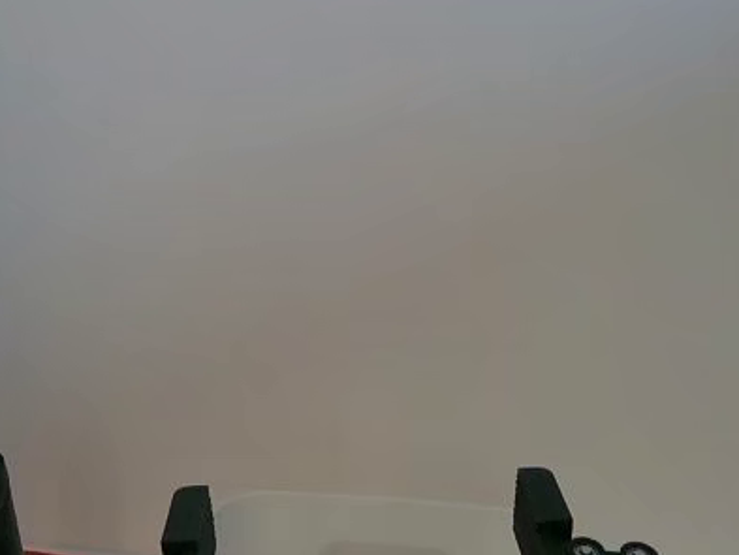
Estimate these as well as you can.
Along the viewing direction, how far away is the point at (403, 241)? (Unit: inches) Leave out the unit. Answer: 17.5
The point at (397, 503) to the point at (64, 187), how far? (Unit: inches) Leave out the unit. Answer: 10.9
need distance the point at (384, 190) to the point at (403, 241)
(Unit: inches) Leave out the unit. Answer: 1.3
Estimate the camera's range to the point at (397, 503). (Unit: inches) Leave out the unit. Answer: 16.2
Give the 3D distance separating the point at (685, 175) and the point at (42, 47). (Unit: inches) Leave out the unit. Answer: 14.9
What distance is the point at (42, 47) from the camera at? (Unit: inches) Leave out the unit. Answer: 16.8
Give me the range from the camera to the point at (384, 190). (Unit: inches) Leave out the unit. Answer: 17.1
